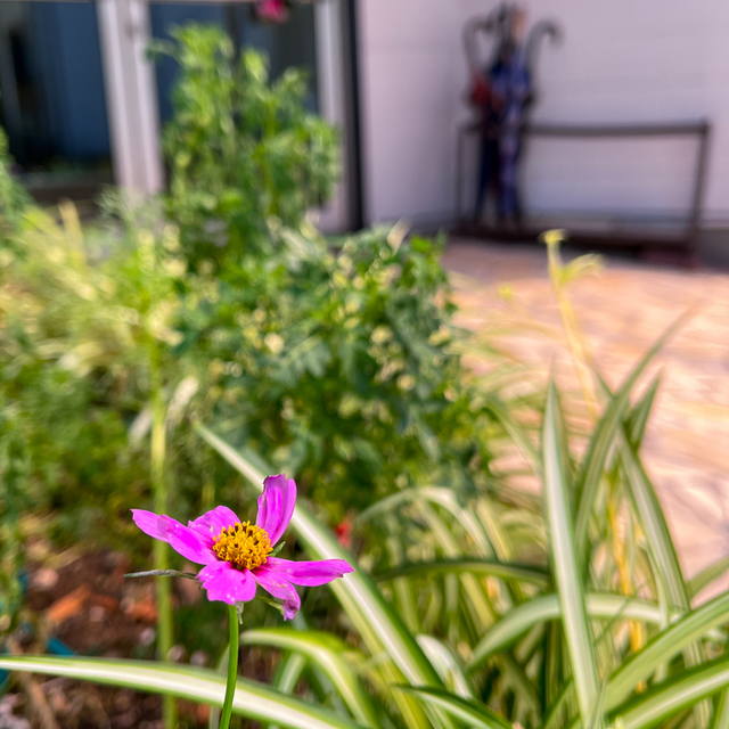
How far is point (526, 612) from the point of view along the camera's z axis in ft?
2.14

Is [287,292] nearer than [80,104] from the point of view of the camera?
Yes

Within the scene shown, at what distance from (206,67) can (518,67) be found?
3510 mm

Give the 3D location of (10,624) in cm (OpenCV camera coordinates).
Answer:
(-38, 28, 73)

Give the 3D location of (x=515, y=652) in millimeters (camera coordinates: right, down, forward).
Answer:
(173, 331, 789)

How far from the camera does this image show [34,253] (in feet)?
6.27

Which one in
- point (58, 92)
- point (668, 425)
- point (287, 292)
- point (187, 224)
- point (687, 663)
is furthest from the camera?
point (58, 92)

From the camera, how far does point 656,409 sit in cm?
206

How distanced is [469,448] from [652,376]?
1.59 meters

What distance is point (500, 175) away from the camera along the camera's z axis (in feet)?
15.0

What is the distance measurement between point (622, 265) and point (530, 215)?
0.98 metres

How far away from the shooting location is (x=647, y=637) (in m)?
0.77

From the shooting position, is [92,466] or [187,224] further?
[187,224]

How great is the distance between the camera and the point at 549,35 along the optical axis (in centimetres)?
436

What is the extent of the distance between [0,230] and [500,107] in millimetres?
3725

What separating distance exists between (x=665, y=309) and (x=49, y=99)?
11.0 feet

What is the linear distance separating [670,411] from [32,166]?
3.45 meters

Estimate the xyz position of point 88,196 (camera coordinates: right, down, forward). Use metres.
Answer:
(-1.55, -0.94, 3.85)

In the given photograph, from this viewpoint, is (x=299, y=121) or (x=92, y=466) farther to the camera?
(x=299, y=121)

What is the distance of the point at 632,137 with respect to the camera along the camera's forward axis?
4.02 m

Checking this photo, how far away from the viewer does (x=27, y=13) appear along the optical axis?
3.38m

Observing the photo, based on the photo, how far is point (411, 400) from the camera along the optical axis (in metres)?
0.89

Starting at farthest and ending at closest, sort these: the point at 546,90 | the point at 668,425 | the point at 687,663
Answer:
the point at 546,90
the point at 668,425
the point at 687,663
